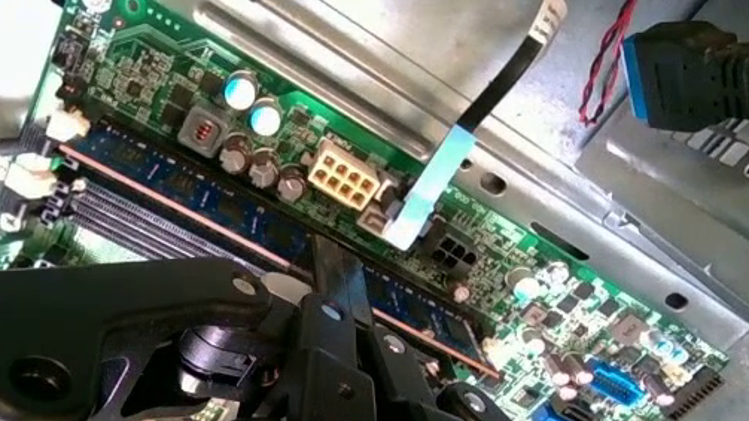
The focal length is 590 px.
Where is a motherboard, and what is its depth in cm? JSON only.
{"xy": [194, 153], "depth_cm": 16.7}
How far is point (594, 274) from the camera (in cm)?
19.2
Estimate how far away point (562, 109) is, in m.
0.180
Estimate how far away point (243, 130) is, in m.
0.165
